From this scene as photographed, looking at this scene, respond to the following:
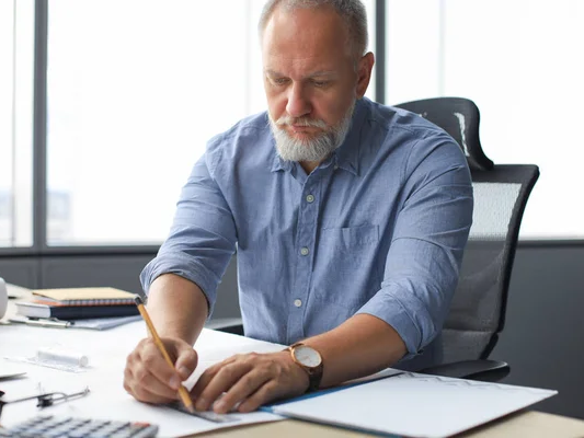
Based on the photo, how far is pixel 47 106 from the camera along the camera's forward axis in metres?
2.91

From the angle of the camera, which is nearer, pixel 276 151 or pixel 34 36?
pixel 276 151

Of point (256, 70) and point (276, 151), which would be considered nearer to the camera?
point (276, 151)

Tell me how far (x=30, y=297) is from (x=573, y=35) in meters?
3.22

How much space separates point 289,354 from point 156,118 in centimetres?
218

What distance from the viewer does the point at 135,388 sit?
1047mm

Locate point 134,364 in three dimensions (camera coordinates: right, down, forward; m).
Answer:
(-0.22, 0.20, 1.07)

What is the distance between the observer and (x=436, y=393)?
1068 millimetres

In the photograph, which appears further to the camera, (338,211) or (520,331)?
(520,331)

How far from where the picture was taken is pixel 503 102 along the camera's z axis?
3.98m

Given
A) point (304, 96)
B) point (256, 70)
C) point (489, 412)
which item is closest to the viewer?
point (489, 412)

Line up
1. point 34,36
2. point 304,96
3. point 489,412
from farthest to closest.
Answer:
1. point 34,36
2. point 304,96
3. point 489,412

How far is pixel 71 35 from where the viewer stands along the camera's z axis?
297cm

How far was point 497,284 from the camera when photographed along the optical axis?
1900mm

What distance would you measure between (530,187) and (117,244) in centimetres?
165

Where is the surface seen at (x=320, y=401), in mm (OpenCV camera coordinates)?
(38, 241, 1030)

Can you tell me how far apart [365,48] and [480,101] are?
7.78ft

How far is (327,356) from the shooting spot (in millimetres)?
1142

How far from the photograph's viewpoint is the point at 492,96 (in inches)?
156

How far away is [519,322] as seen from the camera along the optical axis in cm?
380

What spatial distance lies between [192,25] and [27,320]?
1787 millimetres

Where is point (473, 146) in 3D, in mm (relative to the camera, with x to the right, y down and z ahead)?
(470, -188, 2015)

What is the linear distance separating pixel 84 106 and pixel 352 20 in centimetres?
167
